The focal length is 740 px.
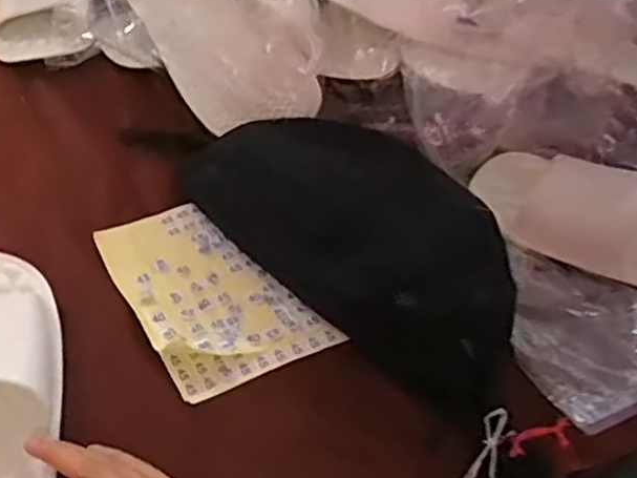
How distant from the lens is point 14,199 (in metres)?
0.594

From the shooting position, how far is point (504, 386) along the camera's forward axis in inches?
20.71

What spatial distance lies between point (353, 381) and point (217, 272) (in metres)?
0.135

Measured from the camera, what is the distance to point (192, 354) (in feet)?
1.684

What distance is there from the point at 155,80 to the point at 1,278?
256 mm

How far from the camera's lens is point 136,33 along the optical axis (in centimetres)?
68.7

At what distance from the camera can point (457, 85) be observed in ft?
2.137

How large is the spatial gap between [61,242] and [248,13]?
247mm

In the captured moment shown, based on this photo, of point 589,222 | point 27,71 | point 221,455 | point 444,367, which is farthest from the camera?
point 27,71

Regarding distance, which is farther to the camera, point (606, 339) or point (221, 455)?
point (606, 339)

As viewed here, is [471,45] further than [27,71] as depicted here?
No

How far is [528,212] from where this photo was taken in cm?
61.2

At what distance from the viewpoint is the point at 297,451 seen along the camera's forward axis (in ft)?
1.592

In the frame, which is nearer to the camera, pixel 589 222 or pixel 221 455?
pixel 221 455

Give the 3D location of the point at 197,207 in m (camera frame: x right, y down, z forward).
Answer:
(-0.100, -0.026, 0.602)

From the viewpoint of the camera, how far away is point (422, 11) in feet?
2.053

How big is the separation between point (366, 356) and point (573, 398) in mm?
136

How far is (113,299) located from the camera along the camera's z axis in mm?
539

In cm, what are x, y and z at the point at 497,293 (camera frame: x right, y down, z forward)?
(11.9, 3.8, 53.5)

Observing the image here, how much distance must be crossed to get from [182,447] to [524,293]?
0.900ft

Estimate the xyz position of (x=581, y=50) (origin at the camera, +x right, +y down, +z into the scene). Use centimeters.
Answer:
(19.8, -14.4, 63.2)

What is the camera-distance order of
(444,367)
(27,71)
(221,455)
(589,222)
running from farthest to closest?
1. (27,71)
2. (589,222)
3. (444,367)
4. (221,455)

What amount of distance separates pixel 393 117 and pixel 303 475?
321 mm
